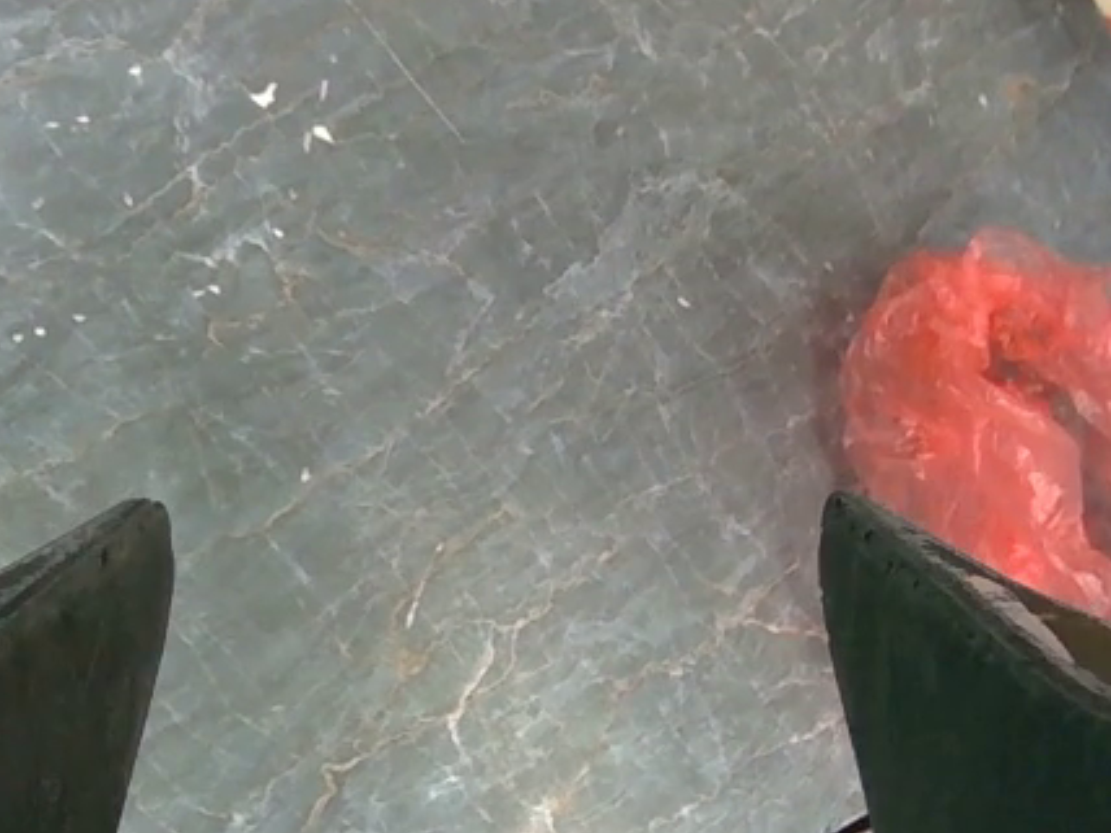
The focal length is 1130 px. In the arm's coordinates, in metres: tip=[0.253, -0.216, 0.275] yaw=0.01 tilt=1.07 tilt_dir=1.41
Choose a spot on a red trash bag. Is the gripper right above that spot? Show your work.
Red trash bag: pixel (1042, 439)
Going straight down, the gripper lands at: (280, 555)
Offset right in the picture ≈ 0.270 m
Offset up in the picture ≈ 0.041 m
Picture right, in the arm's axes = (cos(yaw), sin(yaw)) = (cos(0.01), sin(0.01)) = (1.000, 0.010)
Picture up, in the arm's axes = (-sin(yaw), cos(yaw)) = (-0.010, 1.000)
Move = offset right · picture right + offset up · picture up = 0.270 · (1.000, 0.010) + 0.041 · (-0.010, 1.000) = (0.270, 0.044) m
Goal = tip + move = (0.253, -0.216) + (0.270, 0.044) = (0.523, -0.172) m
Distance to move = √(0.270² + 0.044²) = 0.274 m
Lined up (within 0.02 m)? 0.274 ≥ 0.02, so no
